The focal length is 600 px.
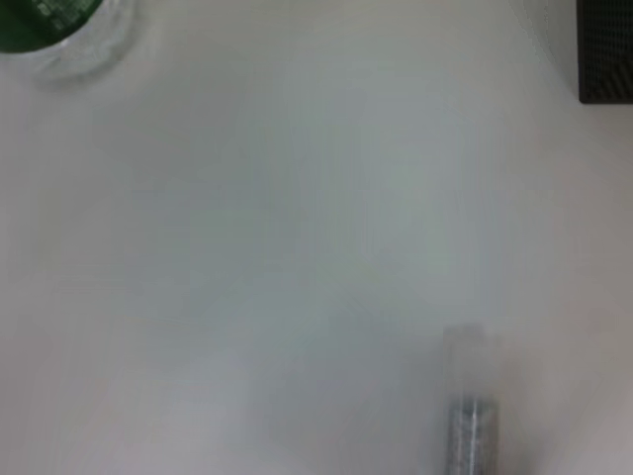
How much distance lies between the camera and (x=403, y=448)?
190 mm

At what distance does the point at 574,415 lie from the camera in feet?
0.62

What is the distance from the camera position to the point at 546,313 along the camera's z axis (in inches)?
7.62

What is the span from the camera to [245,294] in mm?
201

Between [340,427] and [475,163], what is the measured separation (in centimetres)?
9.8

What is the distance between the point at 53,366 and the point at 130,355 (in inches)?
1.02

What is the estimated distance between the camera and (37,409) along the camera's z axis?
0.20 meters

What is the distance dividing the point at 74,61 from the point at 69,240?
6.0cm

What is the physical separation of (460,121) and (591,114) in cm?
4.3

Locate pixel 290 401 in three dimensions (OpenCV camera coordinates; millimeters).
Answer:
(-11, 53, 195)

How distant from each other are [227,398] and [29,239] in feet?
0.29

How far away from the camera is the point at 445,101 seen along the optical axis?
0.678 ft

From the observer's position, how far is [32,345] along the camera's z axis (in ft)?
0.67

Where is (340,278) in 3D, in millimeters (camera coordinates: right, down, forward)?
(6, 13, 200)

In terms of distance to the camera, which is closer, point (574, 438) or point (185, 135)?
point (574, 438)

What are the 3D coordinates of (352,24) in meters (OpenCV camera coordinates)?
(0.010, -0.076, 0.213)

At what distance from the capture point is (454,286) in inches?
7.75

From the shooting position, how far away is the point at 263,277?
7.93 inches

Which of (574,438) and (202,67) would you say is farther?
(202,67)

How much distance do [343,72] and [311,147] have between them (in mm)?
29
